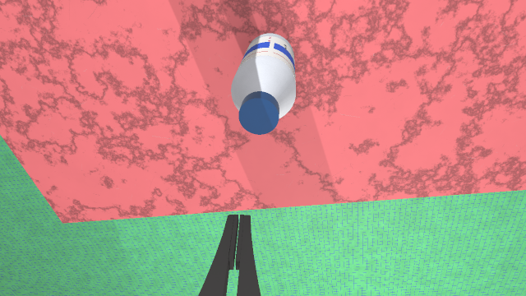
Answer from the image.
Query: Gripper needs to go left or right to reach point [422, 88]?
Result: right
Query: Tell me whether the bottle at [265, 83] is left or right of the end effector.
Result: right
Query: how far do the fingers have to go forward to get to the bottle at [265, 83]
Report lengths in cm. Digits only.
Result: 12.4
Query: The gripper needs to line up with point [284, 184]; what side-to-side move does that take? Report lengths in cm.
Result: right: 4.3
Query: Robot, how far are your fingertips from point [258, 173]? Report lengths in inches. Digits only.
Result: 12.1
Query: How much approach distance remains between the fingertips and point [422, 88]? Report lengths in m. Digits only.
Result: 0.244
